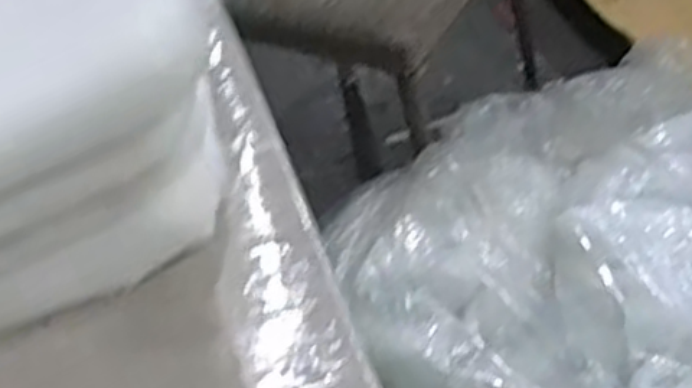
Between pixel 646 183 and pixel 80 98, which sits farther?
pixel 646 183

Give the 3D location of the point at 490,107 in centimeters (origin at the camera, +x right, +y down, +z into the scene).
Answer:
(25.4, -15.2, 172.8)

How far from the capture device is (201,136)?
2.753 feet

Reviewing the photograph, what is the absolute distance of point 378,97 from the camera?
2.131 m

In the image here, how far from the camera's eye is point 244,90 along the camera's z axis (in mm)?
1046

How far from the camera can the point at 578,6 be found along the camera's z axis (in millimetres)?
2163

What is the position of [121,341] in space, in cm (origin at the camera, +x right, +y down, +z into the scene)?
(-18.1, 12.0, 83.3)

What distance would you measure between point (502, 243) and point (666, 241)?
252 mm

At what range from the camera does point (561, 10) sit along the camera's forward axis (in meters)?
2.197

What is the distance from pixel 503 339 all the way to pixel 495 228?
0.220 m

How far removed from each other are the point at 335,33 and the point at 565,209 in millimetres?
459

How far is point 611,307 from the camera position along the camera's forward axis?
131.5 cm

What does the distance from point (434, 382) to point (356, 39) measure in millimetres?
560

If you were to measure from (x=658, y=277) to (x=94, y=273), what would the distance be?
29.57 inches

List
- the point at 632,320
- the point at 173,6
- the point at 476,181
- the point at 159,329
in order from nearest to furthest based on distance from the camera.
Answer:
1. the point at 173,6
2. the point at 159,329
3. the point at 632,320
4. the point at 476,181

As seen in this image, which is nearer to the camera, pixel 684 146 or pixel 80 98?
pixel 80 98

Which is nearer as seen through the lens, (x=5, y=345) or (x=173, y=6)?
(x=173, y=6)

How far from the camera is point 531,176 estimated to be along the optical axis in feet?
4.995

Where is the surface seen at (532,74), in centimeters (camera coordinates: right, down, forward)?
(38.9, -25.0, 204.3)

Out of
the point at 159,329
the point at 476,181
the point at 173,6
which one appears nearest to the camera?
the point at 173,6

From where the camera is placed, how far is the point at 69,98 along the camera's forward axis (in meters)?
0.720

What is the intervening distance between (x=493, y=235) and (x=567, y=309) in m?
0.171

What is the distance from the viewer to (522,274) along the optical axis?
4.625 ft
